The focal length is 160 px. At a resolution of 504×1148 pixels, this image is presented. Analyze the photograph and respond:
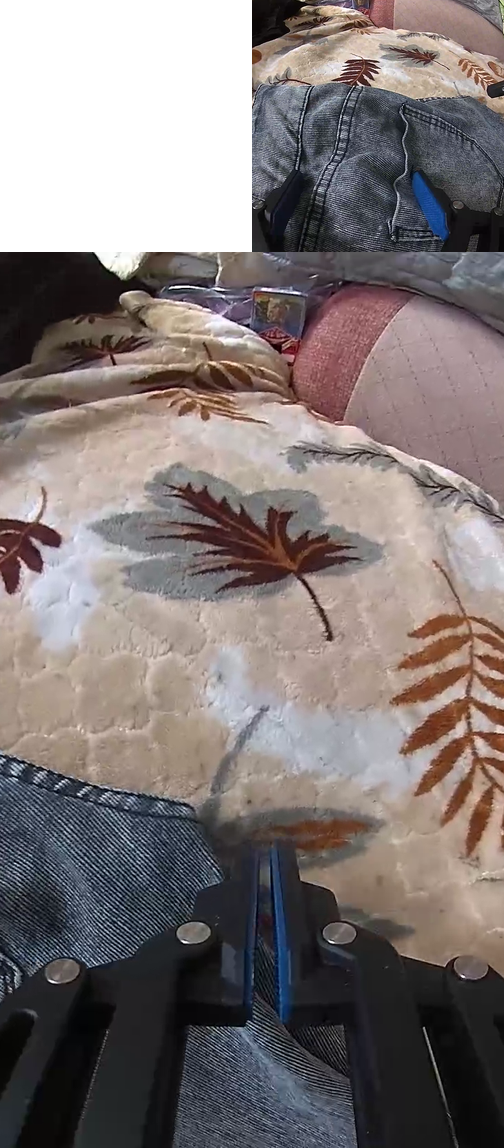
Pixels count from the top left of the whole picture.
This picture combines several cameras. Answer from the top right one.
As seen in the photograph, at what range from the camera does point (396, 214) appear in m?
0.09

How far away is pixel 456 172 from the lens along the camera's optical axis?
0.12 metres

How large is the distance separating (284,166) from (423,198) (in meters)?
0.10

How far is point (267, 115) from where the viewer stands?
4.66 inches

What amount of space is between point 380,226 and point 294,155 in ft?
0.25

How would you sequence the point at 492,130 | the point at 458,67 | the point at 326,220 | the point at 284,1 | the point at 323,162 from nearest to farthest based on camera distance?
1. the point at 326,220
2. the point at 323,162
3. the point at 492,130
4. the point at 458,67
5. the point at 284,1

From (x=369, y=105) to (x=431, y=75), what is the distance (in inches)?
7.06

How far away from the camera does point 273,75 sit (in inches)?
8.15

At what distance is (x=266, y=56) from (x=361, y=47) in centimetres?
20.6

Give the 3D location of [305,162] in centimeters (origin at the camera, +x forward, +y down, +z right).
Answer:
(9.9, 2.5, -4.9)

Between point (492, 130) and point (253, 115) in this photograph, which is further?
point (492, 130)

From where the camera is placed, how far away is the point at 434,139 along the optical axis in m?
0.14

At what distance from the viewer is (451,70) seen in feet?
0.97

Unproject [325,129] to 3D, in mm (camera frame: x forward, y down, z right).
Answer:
(112, 3, -38)

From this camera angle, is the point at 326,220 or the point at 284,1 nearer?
the point at 326,220

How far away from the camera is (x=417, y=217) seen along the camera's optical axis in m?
0.09

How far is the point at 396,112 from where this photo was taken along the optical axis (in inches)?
5.34
